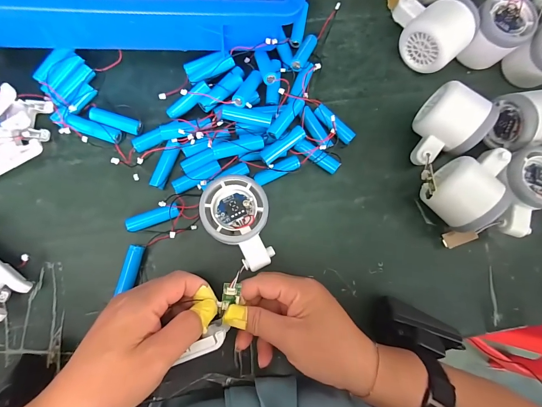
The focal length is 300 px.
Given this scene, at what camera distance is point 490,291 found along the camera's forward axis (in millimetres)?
317

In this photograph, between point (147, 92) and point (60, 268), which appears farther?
point (147, 92)

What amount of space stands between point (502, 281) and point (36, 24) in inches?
21.27

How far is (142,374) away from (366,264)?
8.74 inches

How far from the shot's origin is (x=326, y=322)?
9.16 inches

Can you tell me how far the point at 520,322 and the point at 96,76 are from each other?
507mm

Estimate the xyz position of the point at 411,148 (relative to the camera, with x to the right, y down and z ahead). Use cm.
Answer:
(15.3, -6.0, 32.7)

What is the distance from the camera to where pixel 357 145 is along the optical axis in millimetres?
327

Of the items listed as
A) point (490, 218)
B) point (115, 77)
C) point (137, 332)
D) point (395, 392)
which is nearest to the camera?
point (137, 332)

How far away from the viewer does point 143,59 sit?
0.31m

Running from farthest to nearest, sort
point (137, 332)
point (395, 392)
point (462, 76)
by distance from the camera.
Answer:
point (462, 76), point (395, 392), point (137, 332)

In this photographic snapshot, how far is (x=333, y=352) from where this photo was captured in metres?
0.23

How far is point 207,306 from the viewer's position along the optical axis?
0.24 metres

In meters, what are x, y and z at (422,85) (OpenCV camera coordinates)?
(0.174, -0.136, 0.344)

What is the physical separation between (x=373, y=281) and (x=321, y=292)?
8.9cm

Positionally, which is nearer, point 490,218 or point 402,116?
point 490,218

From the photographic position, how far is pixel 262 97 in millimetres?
316

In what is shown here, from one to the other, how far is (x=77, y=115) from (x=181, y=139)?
10.3 centimetres

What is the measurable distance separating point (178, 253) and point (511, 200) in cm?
31.8

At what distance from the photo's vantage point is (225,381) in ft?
0.91

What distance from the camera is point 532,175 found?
287mm

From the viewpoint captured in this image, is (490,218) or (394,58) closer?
(490,218)

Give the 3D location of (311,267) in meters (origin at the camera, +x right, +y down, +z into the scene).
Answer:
(0.041, 0.065, 0.304)
